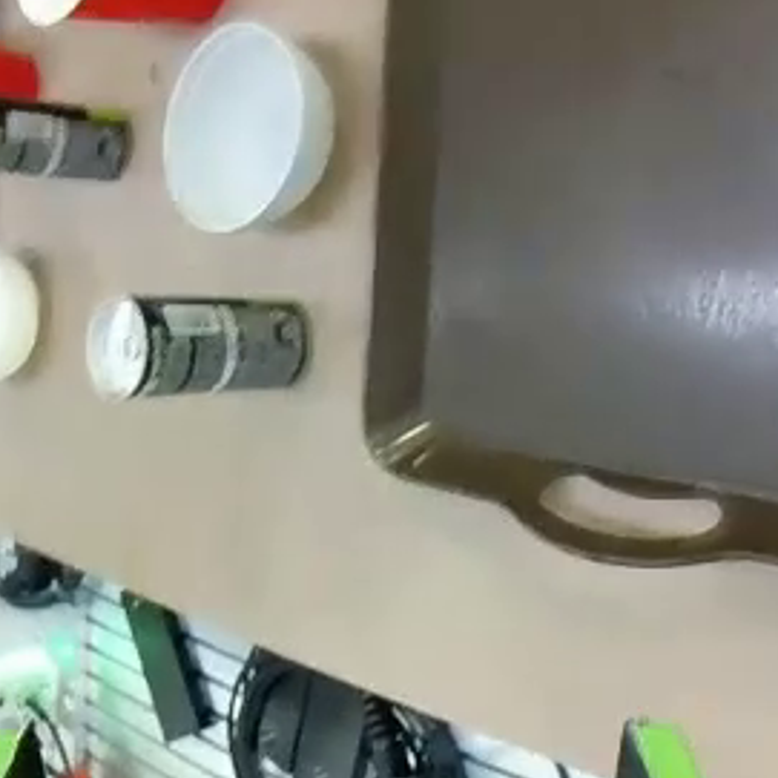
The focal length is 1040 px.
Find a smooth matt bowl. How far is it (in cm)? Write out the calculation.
Position in the image: (251, 127)
Edge pixels: (248, 21), (248, 225)
Size in the image = 225 − 21 = 204 px
Actual size ≈ 11.4 cm
Distance = focal length × actual size ÷ size in the image = 1040 × 11.4 ÷ 204 = 58.1 cm
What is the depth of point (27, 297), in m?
0.78
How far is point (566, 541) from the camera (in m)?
0.42
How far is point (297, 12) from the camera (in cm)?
56.9
